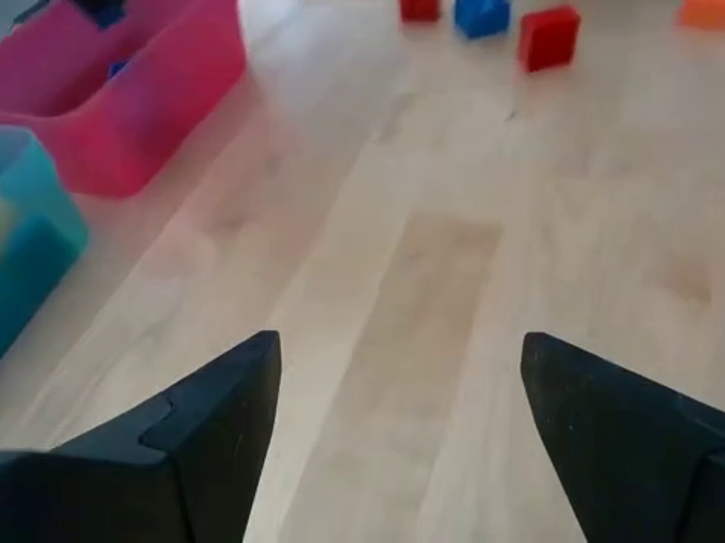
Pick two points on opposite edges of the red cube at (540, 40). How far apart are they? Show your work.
Physical size ≈ 3.6 cm
Edge pixels: (519, 45), (577, 32)
Size in pixels = √((577 - 519)² + (45 - 32)²) = 59 px
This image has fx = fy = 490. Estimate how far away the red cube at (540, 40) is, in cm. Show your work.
Depth = focal length × physical size / size in pixels = 490 × 3.6 / 59 = 29.9 cm
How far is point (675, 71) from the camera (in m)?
0.303
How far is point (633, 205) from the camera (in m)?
0.247
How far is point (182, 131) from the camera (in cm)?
33.7
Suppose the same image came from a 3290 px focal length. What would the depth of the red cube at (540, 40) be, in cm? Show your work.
Depth = focal length × physical size / size in pixels = 3290 × 3.6 / 59 = 200.7 cm
